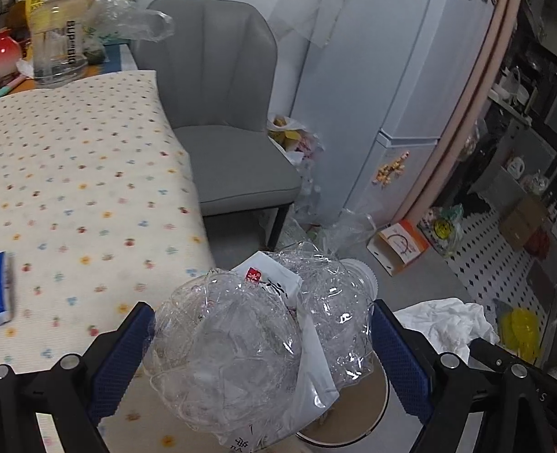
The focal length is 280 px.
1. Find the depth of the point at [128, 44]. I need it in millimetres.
638 millimetres
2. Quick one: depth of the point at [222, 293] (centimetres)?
11.0 centimetres
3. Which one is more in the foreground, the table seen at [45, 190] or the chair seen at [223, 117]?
The table
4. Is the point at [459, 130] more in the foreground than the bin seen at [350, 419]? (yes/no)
No
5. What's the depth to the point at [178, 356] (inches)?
3.8 inches
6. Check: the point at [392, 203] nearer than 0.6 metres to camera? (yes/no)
No
